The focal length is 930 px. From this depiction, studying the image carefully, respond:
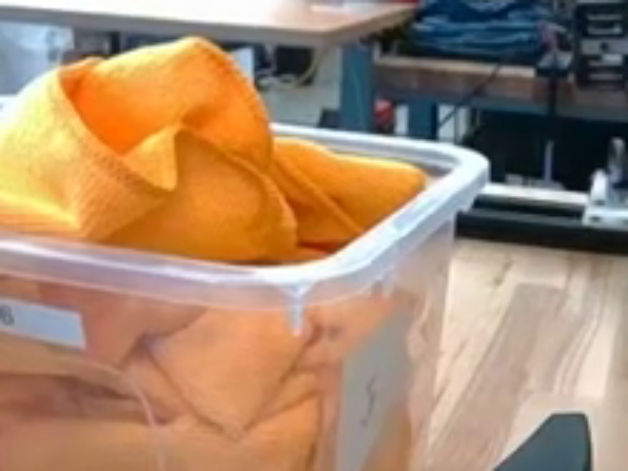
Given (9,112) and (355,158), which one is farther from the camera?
(355,158)

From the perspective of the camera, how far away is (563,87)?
1676 mm

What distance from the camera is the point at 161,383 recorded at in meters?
0.287

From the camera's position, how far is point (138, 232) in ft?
0.976

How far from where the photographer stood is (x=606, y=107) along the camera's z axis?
164.2 cm

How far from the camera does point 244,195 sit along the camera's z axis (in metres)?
0.316

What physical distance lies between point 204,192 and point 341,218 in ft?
0.227

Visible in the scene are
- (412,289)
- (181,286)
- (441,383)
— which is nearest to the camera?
(181,286)

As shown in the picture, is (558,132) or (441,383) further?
(558,132)

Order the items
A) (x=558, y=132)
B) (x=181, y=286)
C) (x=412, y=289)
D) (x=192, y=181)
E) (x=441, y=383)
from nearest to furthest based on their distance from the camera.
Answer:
1. (x=181, y=286)
2. (x=192, y=181)
3. (x=412, y=289)
4. (x=441, y=383)
5. (x=558, y=132)

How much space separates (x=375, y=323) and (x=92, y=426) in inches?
3.63

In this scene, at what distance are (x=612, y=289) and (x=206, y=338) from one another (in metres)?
0.455

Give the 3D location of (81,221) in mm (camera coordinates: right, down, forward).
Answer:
(-64, -3, 293)

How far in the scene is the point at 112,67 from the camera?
1.083 feet

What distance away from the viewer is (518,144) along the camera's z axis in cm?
189.7

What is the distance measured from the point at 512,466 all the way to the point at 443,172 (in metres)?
0.324

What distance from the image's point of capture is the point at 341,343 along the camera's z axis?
0.287m

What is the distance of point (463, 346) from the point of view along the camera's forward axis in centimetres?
56.6

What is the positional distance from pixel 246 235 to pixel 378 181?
74 mm

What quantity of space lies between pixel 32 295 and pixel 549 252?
1.709 feet

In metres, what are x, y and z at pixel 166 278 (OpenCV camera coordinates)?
(-0.037, 0.012, 0.262)

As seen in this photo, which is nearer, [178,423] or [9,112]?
[178,423]

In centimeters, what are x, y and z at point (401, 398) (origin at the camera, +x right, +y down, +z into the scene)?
(3.4, 6.5, 37.0)
